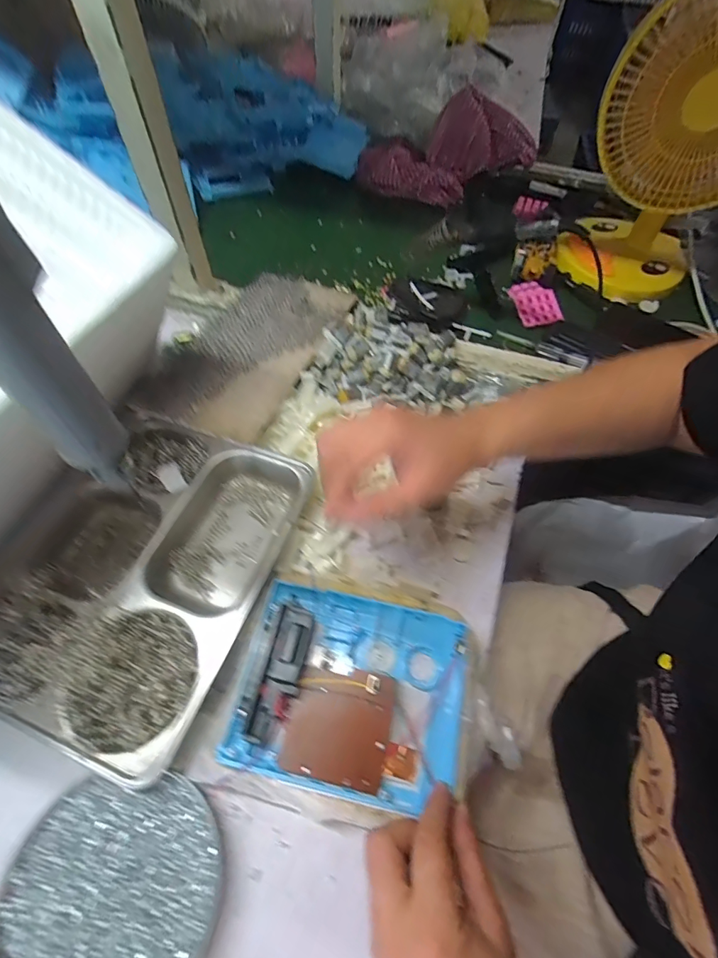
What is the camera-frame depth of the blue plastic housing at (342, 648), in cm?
31.4
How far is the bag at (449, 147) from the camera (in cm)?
77.0
